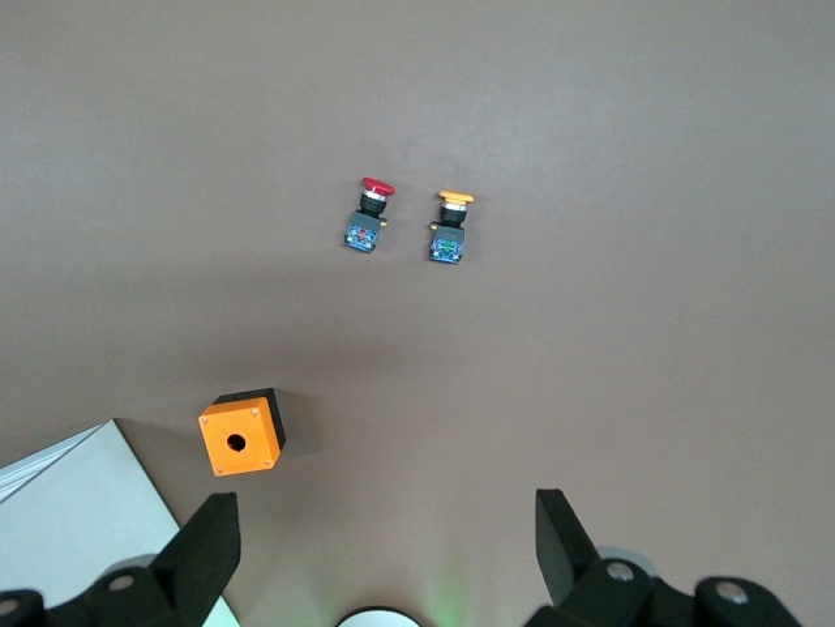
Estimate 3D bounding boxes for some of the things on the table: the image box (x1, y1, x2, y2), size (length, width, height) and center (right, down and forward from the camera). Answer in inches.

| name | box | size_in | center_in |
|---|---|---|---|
| orange box | [198, 388, 286, 477] | [3.3, 3.3, 2.5] | [-8.0, 5.4, 24.0] |

